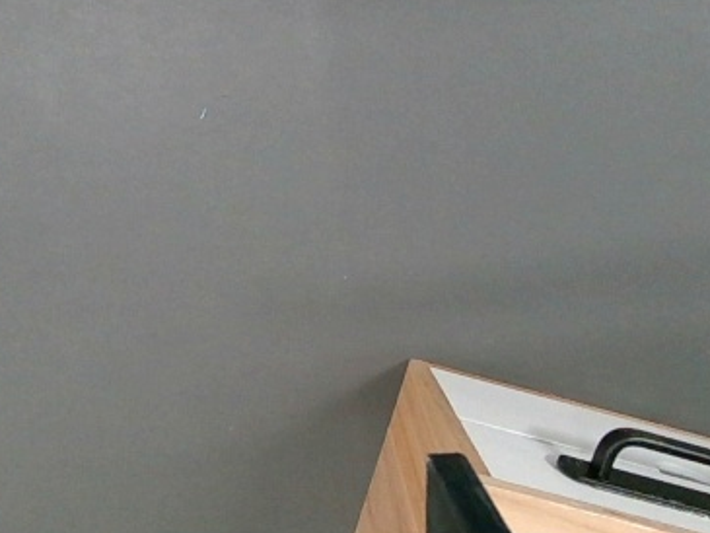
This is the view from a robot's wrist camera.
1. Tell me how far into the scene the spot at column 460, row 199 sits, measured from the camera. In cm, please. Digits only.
59.9
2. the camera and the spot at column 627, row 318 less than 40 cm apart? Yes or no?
no
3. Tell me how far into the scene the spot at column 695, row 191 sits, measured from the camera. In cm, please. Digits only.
61.7
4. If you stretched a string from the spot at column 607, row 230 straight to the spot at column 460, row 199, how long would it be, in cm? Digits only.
11.9
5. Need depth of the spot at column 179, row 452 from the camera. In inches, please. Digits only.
24.4
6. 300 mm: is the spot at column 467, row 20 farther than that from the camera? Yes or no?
yes
